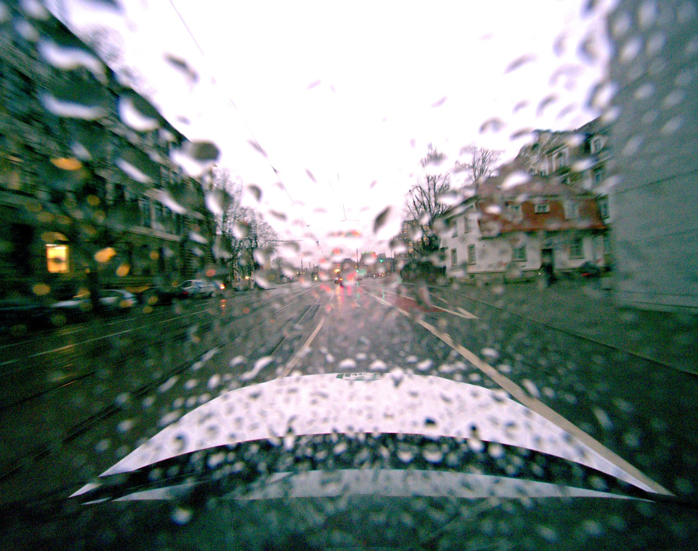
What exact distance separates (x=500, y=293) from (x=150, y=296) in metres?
24.4

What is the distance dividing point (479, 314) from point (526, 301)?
4.12 metres

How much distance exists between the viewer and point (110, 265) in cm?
2122

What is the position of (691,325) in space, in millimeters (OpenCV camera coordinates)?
(7847, 1189, 6073)

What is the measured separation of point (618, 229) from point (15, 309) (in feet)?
73.2

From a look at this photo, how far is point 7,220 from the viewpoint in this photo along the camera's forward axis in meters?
14.8

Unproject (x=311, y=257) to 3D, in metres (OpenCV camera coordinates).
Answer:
(-5.20, -1.94, 31.98)

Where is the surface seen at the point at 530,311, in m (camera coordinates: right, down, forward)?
(6.53, 1.38, 9.65)

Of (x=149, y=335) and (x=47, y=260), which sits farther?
(x=47, y=260)

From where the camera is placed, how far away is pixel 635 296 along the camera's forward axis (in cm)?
839

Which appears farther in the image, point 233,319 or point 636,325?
point 233,319

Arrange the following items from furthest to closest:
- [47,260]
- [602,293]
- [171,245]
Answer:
[171,245] → [47,260] → [602,293]

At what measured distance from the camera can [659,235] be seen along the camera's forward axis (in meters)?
7.69

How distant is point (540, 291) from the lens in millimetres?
14901

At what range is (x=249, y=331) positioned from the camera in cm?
757

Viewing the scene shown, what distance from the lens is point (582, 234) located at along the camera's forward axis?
24027 millimetres

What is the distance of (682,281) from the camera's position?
7222 mm

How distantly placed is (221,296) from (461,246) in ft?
83.4

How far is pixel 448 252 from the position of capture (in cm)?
3115

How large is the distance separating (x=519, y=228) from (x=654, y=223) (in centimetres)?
1685

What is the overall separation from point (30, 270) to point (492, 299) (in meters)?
27.4

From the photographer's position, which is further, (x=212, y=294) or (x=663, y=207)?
(x=212, y=294)

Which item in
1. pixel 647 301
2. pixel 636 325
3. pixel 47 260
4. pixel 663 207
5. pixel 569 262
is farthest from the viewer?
pixel 569 262
